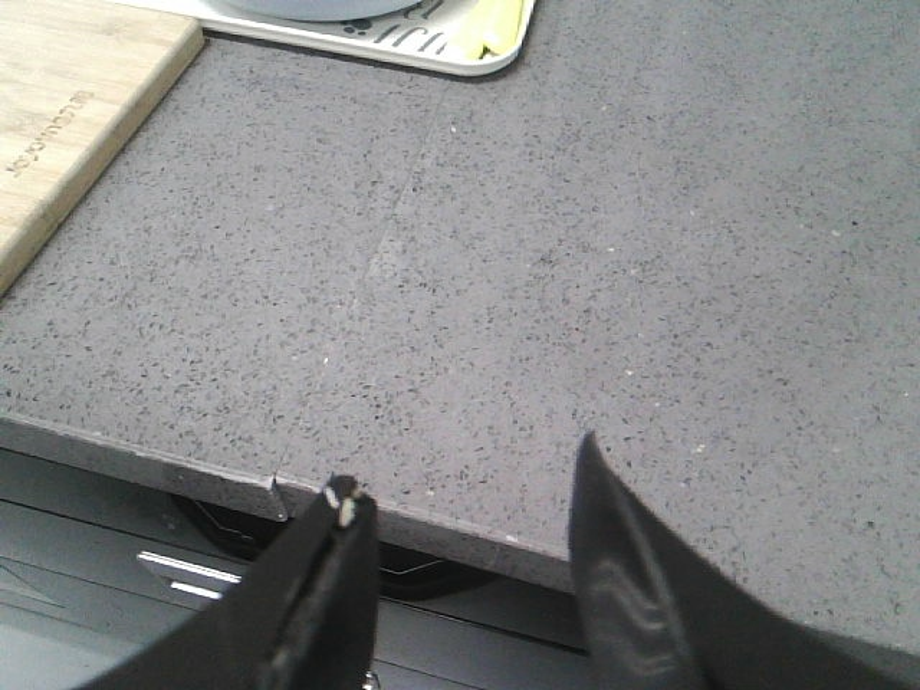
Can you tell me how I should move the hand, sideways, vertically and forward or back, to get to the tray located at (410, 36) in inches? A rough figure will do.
1 inch left; 3 inches up; 16 inches forward
